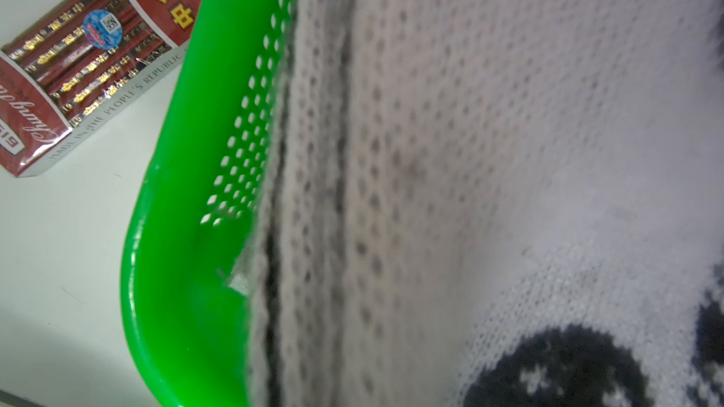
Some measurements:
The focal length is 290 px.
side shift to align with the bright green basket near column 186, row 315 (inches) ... left 2.3
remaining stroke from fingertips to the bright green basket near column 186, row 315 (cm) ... 1.6
